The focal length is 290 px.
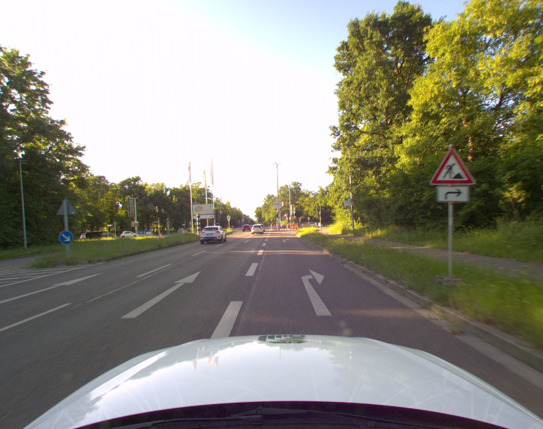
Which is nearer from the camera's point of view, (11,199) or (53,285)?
(53,285)

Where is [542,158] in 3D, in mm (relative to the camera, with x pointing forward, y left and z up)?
(15260, -14469, 2932)

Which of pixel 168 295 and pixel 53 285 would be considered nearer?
pixel 168 295

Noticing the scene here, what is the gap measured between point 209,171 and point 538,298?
4185 centimetres

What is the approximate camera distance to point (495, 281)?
4.77 meters

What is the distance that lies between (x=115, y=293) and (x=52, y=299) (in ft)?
4.06

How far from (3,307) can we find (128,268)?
5.29 metres

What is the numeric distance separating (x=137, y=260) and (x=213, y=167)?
30215mm

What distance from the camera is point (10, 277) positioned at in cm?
991

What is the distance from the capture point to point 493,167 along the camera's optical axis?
53.4ft

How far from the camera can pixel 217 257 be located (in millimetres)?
14075

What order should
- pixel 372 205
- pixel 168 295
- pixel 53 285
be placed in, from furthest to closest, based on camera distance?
pixel 372 205 > pixel 53 285 > pixel 168 295

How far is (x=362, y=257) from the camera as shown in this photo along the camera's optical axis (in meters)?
9.56

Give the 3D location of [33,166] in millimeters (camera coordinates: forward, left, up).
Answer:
(29860, 23797, 4711)

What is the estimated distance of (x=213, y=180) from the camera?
140 feet

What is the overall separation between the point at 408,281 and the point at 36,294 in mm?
8742

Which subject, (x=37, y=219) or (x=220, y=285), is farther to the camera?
(x=37, y=219)

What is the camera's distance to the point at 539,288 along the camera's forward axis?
4.02 metres

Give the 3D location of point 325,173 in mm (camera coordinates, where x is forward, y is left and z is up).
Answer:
(35936, -6690, 4999)

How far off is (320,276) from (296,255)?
5.68 m

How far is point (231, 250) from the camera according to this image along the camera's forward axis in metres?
18.2

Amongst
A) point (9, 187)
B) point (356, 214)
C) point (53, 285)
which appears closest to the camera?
point (53, 285)

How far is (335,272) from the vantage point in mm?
9115
